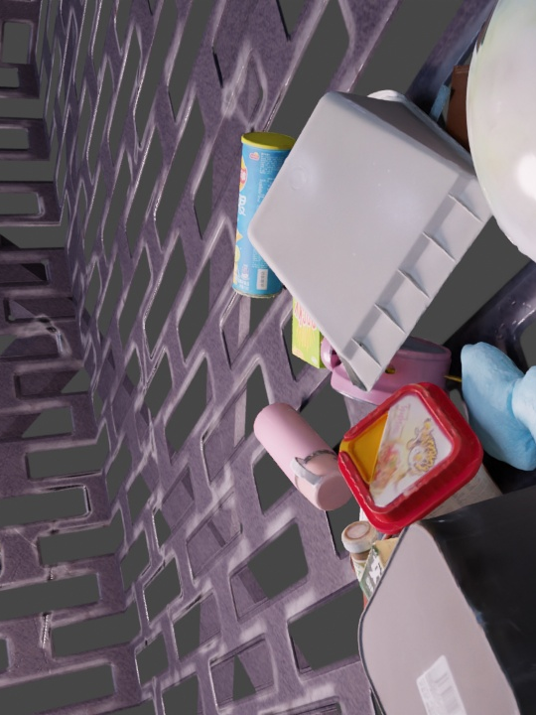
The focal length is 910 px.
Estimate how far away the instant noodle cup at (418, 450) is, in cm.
81.1
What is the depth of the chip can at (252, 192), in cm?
121.7
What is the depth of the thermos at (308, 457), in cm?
116.4
